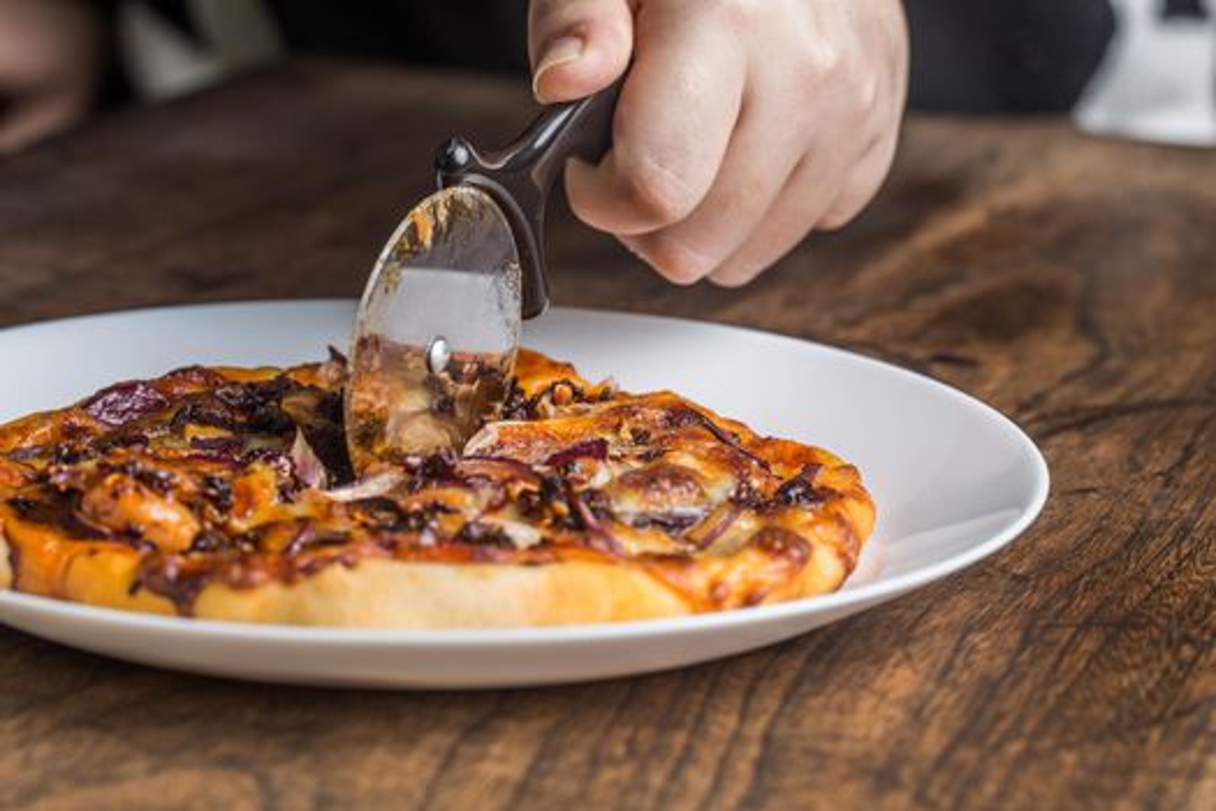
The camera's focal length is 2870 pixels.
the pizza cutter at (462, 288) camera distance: 0.667 meters.
